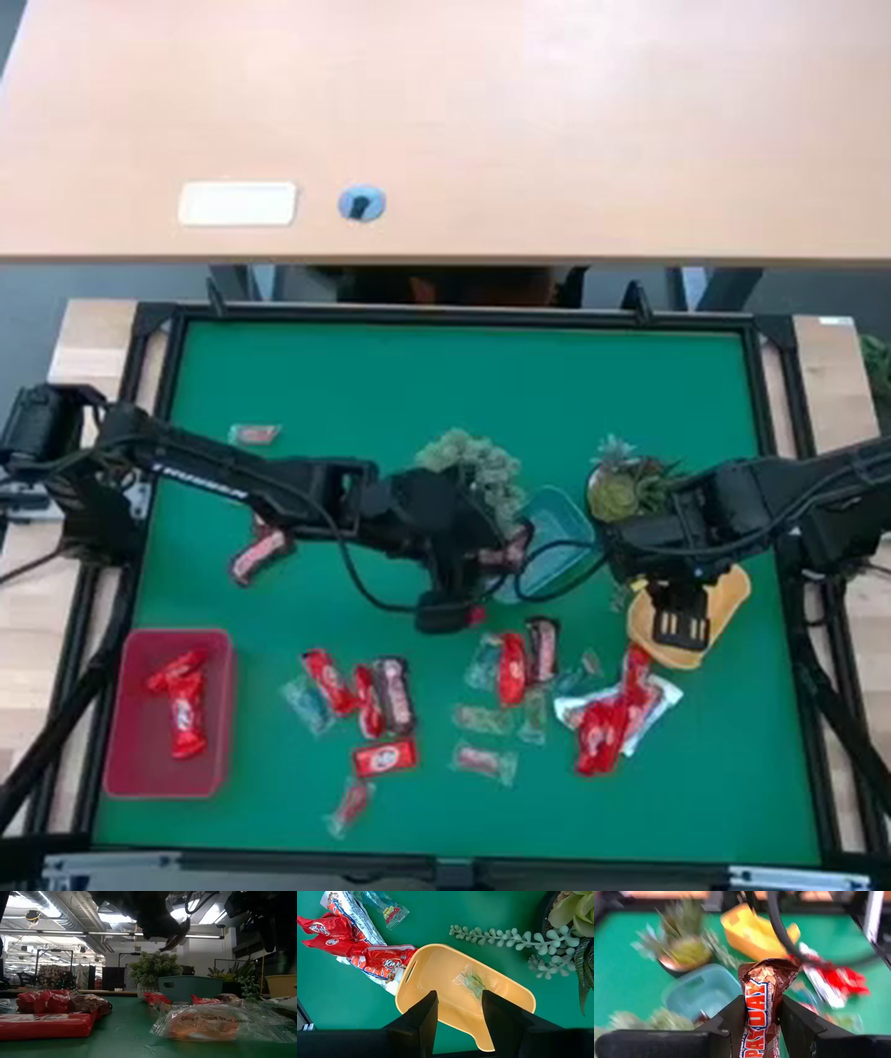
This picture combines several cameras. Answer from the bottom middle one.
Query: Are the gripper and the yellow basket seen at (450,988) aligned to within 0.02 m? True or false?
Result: False.
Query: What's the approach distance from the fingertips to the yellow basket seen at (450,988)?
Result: Approximately 11.4 cm.
